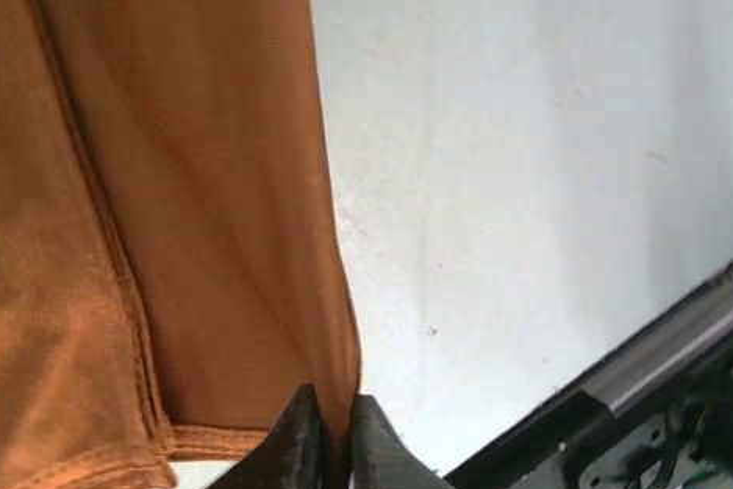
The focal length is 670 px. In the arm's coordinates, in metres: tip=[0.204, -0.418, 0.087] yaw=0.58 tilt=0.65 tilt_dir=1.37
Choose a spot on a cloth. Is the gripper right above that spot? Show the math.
Cloth: at (8, 205)
Where the gripper would land: (227, 294)
Offset right in the image ~ -0.056 m
Offset up in the image ~ 0.038 m
Image right, in the arm's axes = (cos(yaw), sin(yaw)) = (cos(0.58), sin(0.58)) = (0.836, 0.548)
Image up, in the arm's axes = (-sin(yaw), cos(yaw)) = (-0.548, 0.836)
Move = offset right * image right + offset up * image up = -0.056 * (0.836, 0.548) + 0.038 * (-0.548, 0.836) = (-0.068, 0.001) m
Goal = tip + move = (0.204, -0.418) + (-0.068, 0.001) = (0.136, -0.417) m
Distance to move = sqrt((-0.068)**2 + 0.001**2) = 0.068 m
Lined up (within 0.02 m)? 0.068 >= 0.02, so no
